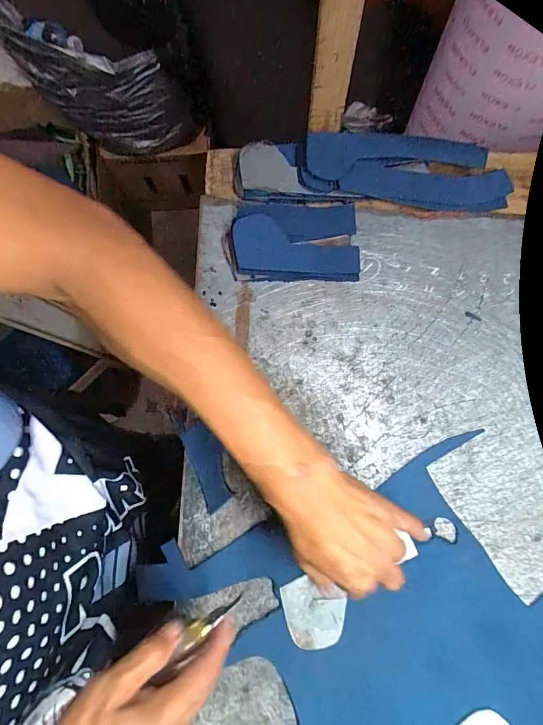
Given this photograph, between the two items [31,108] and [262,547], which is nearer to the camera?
[262,547]

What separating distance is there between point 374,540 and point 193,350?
0.655ft

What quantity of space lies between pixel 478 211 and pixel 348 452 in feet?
1.069

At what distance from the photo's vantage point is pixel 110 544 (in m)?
0.420

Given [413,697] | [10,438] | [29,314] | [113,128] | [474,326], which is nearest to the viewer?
[10,438]

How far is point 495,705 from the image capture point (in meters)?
0.356

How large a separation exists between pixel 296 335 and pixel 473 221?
256mm

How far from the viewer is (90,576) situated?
0.330 m

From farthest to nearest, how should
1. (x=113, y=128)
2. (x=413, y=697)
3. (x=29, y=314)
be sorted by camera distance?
(x=113, y=128) → (x=29, y=314) → (x=413, y=697)

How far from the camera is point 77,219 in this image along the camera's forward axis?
23.9cm

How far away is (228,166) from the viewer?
1.582ft

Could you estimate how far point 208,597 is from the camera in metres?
0.373

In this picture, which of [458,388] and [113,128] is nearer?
[458,388]

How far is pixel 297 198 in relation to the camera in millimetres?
468

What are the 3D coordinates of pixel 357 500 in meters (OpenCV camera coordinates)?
(0.066, 0.105, 0.305)

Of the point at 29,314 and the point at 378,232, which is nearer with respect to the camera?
the point at 378,232

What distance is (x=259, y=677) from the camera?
36.4 cm

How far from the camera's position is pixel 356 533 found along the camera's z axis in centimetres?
30.1

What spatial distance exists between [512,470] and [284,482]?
0.893 ft

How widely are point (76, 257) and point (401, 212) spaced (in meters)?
0.377

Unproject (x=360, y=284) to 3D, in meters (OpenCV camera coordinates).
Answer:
(0.101, -0.088, 0.454)

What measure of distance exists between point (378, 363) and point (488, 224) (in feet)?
0.729

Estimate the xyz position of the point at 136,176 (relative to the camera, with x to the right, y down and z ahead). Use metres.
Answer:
(-0.444, -0.611, 1.315)
